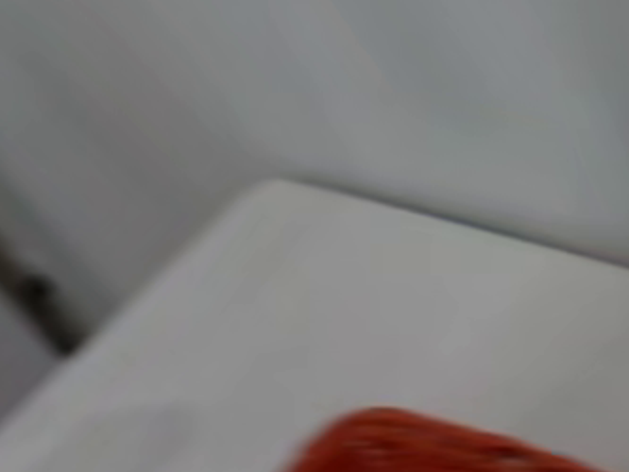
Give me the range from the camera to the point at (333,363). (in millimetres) 632 millimetres
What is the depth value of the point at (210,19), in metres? 0.70 metres
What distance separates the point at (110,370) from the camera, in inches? 29 inches
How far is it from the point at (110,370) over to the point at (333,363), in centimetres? 18 centimetres
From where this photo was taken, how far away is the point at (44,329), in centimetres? 170 centimetres
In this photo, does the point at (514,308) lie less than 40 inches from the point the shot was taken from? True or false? true
